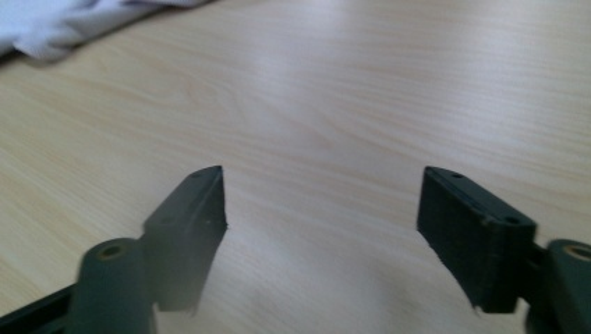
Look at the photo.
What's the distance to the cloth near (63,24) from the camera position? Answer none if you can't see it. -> ~296 mm
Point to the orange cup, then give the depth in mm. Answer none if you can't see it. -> none
